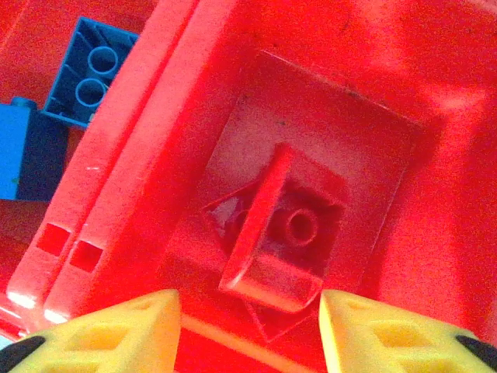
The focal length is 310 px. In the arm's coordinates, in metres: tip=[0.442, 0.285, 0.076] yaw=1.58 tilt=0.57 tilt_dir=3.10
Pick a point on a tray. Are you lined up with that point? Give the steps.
Tray: at (435, 116)
Where the gripper would land: (248, 292)
Error right in the image ≈ 0.095 m
Error up in the image ≈ 0.078 m
Image right, in the arm's axes = (cos(yaw), sin(yaw)) = (cos(1.58), sin(1.58)) = (-0.009, 1.000)
Image up, in the arm's axes = (-sin(yaw), cos(yaw)) = (-1.000, -0.009)
Move = error right × image right + error up × image up = 0.095 × (-0.009, 1.000) + 0.078 × (-1.000, -0.009) = (-0.079, 0.094) m
New position = tip + move = (0.442, 0.285) + (-0.079, 0.094) = (0.363, 0.379) m
Distance to move = √((-0.079)² + 0.094²) = 0.123 m
Lined up (within 0.02 m)? 0.123 ≥ 0.02, so no
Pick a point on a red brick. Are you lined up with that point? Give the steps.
Red brick: at (283, 225)
Where the gripper would land: (248, 292)
Error right in the image ≈ 0.013 m
Error up in the image ≈ 0.024 m
Image right, in the arm's axes = (cos(yaw), sin(yaw)) = (cos(1.58), sin(1.58)) = (-0.009, 1.000)
Image up, in the arm's axes = (-sin(yaw), cos(yaw)) = (-1.000, -0.009)
Move = error right × image right + error up × image up = 0.013 × (-0.009, 1.000) + 0.024 × (-1.000, -0.009) = (-0.024, 0.013) m
New position = tip + move = (0.442, 0.285) + (-0.024, 0.013) = (0.418, 0.298) m
Distance to move = √((-0.024)² + 0.013²) = 0.027 m
Lined up (within 0.02 m)? 0.027 ≥ 0.02, so no
